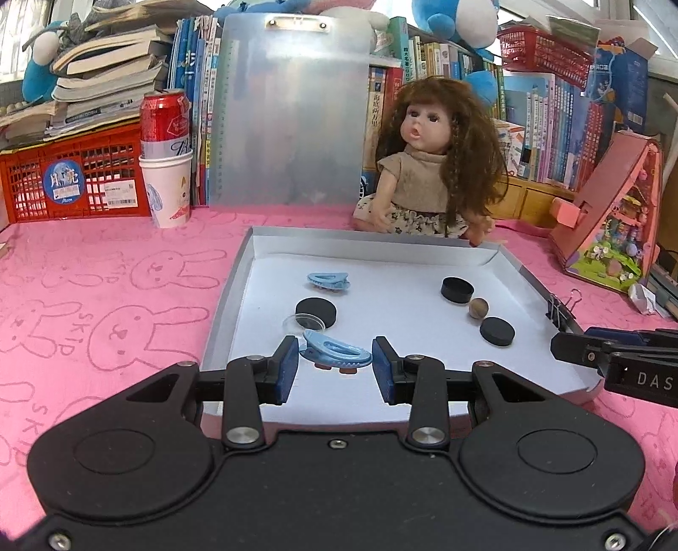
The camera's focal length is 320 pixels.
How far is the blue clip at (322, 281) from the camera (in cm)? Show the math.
Actual span: about 3.6 cm
Endpoints: (309, 281), (348, 281)
Span in pixels = 348 - 309 = 39 px
Distance from the camera = focal length * actual span / span in pixels = 320 * 3.6 / 39 = 29.5 cm
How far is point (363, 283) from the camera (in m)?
0.308
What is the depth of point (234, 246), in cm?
35.5
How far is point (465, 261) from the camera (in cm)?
36.1
